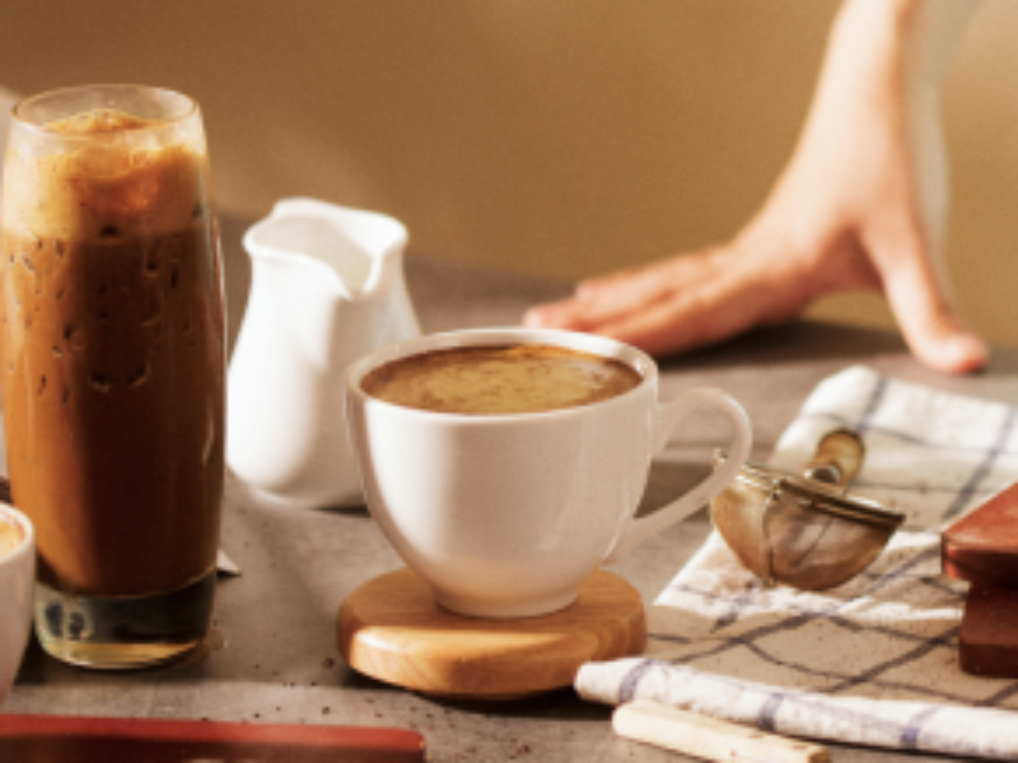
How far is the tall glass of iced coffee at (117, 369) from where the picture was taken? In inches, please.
It's roughly 44.8 inches from the lens.

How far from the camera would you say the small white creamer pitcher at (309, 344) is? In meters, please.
It's about 1.282 meters away.

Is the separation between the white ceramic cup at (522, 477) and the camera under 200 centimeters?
Yes.

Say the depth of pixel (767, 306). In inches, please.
About 61.9 inches from the camera.

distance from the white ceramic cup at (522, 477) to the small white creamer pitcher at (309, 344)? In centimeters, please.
About 19.2 centimeters, straight-line.

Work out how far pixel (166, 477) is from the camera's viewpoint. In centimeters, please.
It's roughly 114.9 centimeters from the lens.

